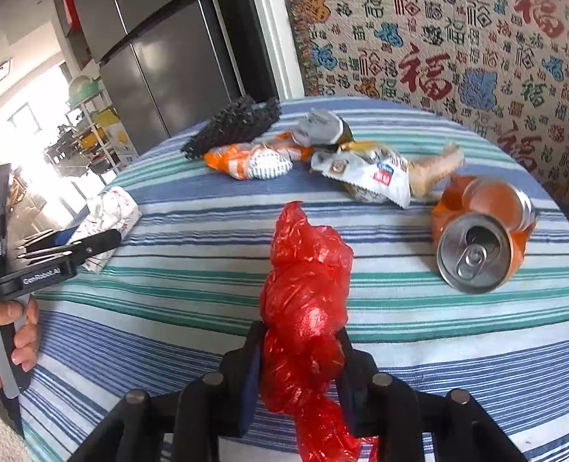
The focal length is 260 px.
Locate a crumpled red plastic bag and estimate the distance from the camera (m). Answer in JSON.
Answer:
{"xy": [306, 289], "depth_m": 0.097}

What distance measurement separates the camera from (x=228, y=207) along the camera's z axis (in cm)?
24.8

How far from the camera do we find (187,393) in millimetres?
63

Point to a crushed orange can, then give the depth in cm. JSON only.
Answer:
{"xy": [481, 237], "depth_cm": 12.6}

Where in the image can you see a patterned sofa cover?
[473,49]

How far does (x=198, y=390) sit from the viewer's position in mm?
65

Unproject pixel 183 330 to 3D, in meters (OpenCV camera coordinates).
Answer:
(-0.072, 0.068, 0.166)

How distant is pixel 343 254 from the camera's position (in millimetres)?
121

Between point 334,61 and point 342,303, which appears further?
point 334,61

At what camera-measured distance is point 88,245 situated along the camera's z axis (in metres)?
0.186

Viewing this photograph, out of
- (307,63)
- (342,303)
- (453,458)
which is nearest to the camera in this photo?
(453,458)

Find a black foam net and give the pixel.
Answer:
(233, 126)

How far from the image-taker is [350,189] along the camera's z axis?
0.212 m

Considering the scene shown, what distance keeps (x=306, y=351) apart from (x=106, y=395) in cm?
16.9

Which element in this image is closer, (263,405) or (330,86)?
(263,405)

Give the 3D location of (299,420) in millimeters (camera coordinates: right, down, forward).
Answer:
(5, 72, 82)

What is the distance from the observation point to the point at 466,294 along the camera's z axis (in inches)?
5.52

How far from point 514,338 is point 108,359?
11.56 inches

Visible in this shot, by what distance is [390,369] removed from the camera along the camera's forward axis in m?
0.122

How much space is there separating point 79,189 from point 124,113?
2.737 m

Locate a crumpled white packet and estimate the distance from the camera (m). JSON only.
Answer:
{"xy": [370, 173], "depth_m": 0.179}

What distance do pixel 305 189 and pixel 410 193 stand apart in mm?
96
